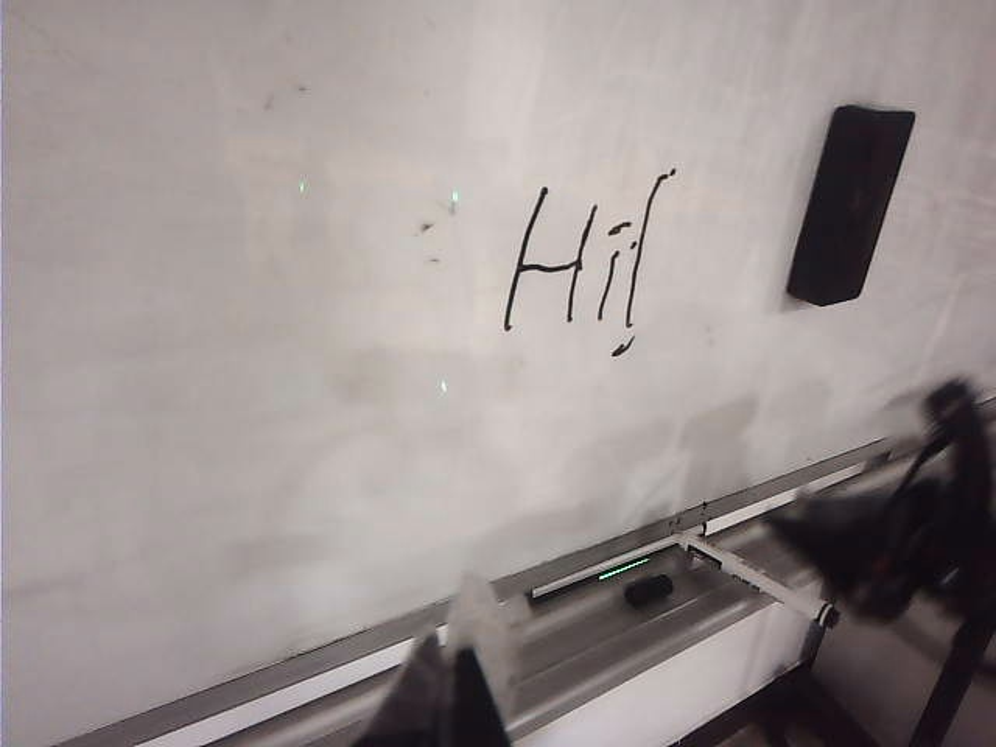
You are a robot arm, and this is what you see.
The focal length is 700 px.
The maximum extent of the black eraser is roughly 0.127m.
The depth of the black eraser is 0.457m.
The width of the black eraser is 0.053m.
